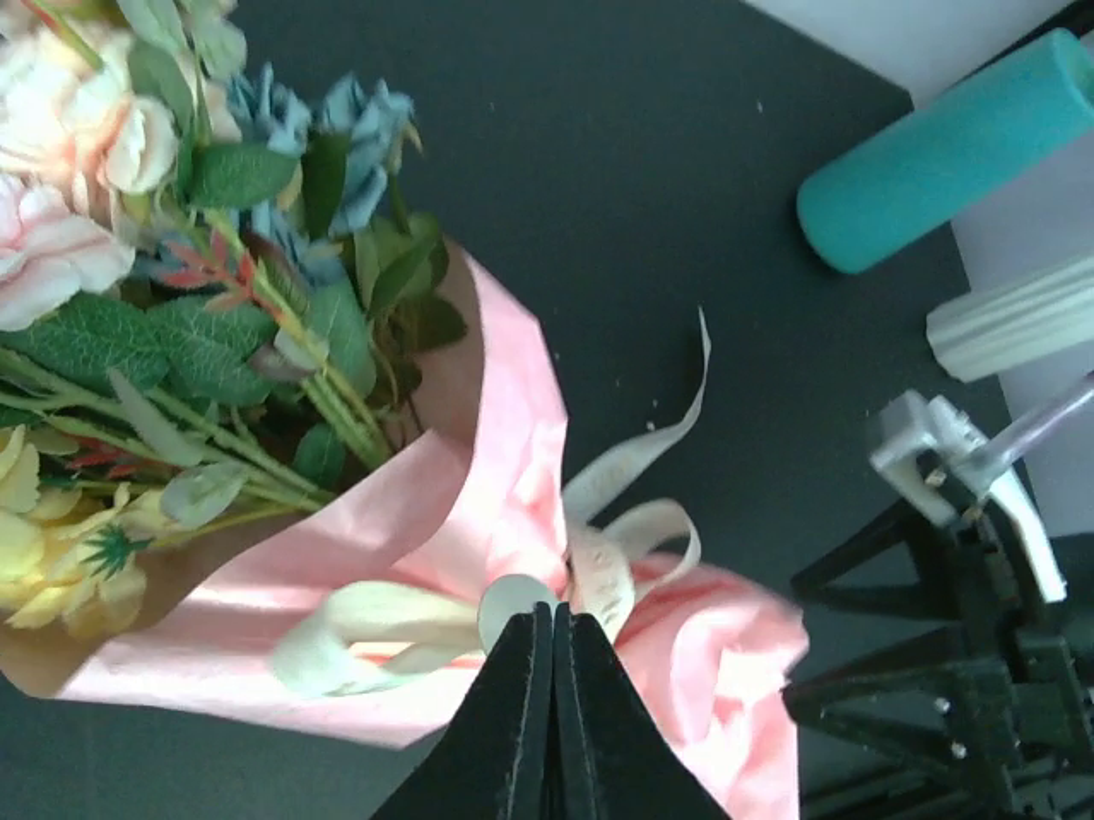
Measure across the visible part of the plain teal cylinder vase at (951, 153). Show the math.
Actual span ≈ 7.9 cm
Opposite edges: (925, 110), (979, 197)
Apparent span = √((979 − 925)² + (197 − 110)²) = 102 px
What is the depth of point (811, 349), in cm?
56.2
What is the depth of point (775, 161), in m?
0.62
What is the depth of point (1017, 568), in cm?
24.1
